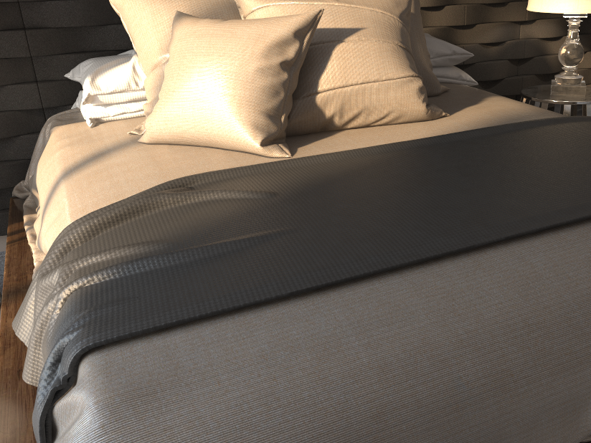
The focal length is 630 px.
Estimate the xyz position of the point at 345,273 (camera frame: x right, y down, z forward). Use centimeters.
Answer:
(9, 9, 113)

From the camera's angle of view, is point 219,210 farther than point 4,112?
No

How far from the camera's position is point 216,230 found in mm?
1314

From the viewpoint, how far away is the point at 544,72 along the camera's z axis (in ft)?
11.3

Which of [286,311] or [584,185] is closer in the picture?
[286,311]

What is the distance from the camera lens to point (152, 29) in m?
2.16

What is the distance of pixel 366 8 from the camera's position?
80.8 inches

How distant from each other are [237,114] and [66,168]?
582mm

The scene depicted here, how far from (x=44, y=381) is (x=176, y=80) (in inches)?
40.6

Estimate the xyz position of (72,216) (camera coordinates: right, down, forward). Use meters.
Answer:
(-0.54, -0.01, 1.62)

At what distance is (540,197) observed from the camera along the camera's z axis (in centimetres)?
135

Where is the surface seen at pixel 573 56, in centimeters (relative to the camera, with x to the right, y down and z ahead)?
(136, -81, 296)

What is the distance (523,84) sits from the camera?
343 centimetres

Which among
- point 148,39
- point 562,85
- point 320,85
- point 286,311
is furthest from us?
point 562,85

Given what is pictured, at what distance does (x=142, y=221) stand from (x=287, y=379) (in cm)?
60

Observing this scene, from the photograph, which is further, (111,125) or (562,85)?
(562,85)

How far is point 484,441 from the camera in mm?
990

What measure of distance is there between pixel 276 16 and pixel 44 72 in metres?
1.11

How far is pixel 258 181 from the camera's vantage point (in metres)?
1.55

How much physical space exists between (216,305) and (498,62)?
275 centimetres

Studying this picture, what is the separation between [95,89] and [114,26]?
1.71 feet

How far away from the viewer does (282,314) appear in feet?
3.51

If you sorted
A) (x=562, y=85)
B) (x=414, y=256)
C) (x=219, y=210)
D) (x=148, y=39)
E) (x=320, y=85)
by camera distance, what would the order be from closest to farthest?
(x=414, y=256) < (x=219, y=210) < (x=320, y=85) < (x=148, y=39) < (x=562, y=85)
